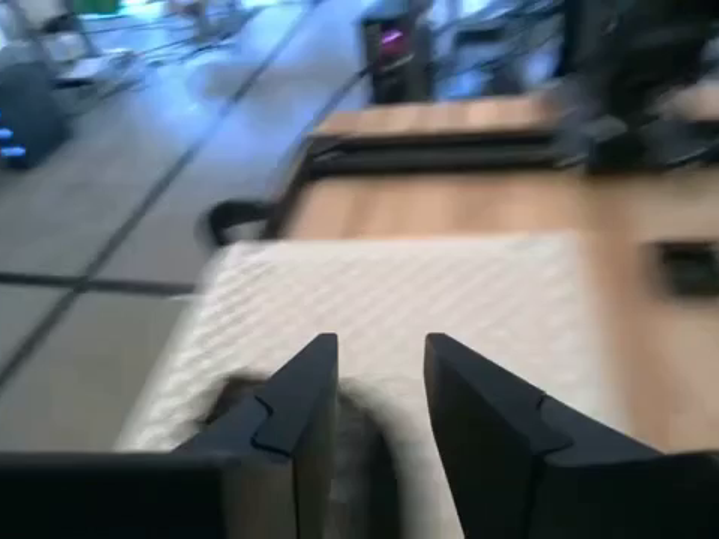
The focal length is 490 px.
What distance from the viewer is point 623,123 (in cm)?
50.5

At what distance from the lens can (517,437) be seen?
2.51 inches

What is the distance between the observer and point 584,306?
24.0 cm

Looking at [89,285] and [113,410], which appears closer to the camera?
[113,410]

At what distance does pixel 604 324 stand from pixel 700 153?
0.794 feet

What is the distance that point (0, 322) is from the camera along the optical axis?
76.21 inches

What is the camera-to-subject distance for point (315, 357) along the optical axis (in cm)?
9.1

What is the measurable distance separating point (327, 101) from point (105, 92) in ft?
7.056

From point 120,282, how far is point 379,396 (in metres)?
2.043

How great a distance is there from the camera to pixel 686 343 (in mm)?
368

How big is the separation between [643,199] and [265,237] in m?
0.395

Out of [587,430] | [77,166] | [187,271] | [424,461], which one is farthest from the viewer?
[77,166]

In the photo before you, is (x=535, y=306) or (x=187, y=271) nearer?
(x=535, y=306)

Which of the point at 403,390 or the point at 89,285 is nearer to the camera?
the point at 403,390

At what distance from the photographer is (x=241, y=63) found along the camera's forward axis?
3.857m

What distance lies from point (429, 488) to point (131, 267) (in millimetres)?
2139

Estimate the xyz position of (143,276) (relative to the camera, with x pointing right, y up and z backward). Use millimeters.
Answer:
(-913, -28, -2005)

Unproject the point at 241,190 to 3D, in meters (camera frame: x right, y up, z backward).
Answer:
(-0.578, 0.385, -2.360)

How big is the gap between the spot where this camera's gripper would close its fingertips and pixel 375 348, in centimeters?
13.7

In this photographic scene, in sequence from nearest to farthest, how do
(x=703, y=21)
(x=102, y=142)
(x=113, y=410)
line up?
(x=703, y=21), (x=113, y=410), (x=102, y=142)

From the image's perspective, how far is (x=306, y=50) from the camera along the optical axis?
3.799m

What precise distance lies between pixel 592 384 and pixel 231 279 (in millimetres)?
209

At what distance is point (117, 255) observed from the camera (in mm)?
2155

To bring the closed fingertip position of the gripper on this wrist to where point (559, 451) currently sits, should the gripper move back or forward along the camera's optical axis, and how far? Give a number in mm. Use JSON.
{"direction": "back", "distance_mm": 51}

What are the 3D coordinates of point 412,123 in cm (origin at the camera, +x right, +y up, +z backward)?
(7.5, 20.8, -69.7)

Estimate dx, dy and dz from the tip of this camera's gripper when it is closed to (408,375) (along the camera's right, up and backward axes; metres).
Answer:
(0.017, -0.030, -0.120)

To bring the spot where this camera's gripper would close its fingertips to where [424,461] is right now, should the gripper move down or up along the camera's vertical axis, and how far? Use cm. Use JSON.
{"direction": "down", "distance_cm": 5.8}
